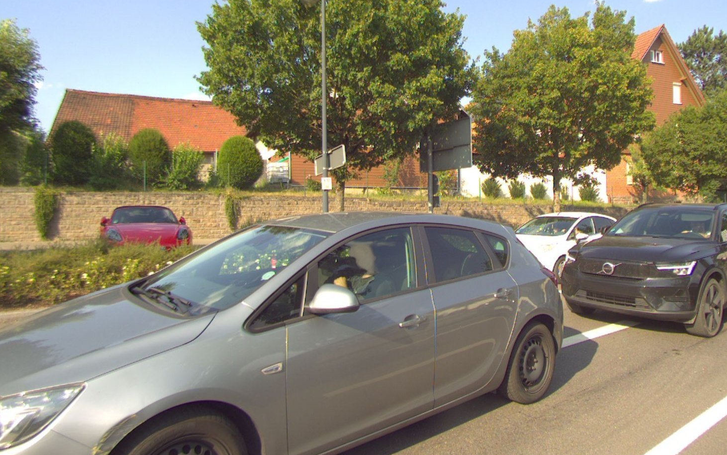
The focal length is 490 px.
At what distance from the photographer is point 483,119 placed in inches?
701

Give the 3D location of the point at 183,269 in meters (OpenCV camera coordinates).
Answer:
(-1.26, 0.28, 3.58)

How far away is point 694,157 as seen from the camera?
22293 millimetres

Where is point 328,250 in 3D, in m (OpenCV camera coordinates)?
(-0.20, 0.12, 2.84)

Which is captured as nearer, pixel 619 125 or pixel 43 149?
pixel 619 125

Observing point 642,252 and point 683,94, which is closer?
point 642,252

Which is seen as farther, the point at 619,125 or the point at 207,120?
the point at 207,120

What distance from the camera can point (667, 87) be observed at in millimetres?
35103

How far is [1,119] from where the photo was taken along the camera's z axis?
63.9ft

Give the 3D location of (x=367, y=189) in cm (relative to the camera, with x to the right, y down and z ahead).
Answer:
(25, -206, 2760)

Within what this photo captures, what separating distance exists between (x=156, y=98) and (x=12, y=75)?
78.4 feet

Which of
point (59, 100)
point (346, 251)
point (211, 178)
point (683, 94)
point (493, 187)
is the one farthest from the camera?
point (59, 100)

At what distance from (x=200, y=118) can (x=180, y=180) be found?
68.9 feet

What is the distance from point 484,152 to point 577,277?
13.7 metres

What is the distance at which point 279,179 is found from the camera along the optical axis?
26027 mm

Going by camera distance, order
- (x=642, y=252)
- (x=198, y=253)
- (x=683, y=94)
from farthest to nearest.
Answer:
(x=683, y=94) > (x=642, y=252) > (x=198, y=253)

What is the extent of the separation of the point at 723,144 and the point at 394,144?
17.8 m

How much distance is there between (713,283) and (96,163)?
71.1 feet

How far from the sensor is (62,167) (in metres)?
20.4

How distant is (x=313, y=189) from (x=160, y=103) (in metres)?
23.1

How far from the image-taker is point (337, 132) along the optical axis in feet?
44.9

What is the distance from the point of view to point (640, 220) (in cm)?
794

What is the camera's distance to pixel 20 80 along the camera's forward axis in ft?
67.9
